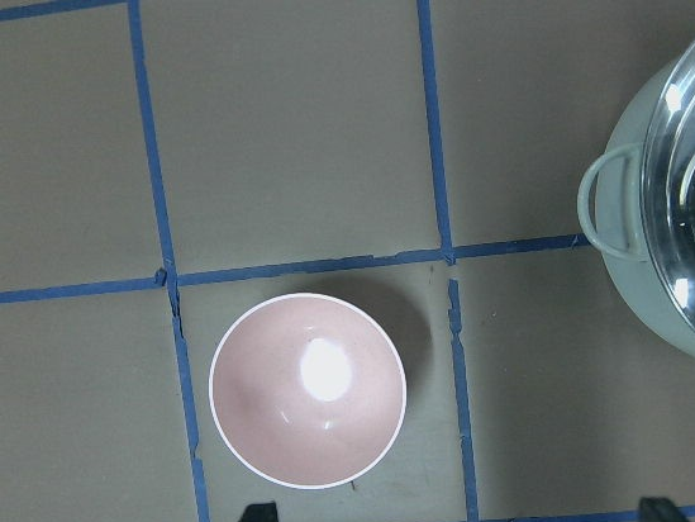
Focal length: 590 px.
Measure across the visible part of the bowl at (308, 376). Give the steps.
Actual span ≈ 14.8 cm
Edge pixels: (307, 293), (307, 488)
Span in the image = 488 - 293 = 195 px
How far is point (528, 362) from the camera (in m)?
0.492
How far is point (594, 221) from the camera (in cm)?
45.5
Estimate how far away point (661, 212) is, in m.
0.353
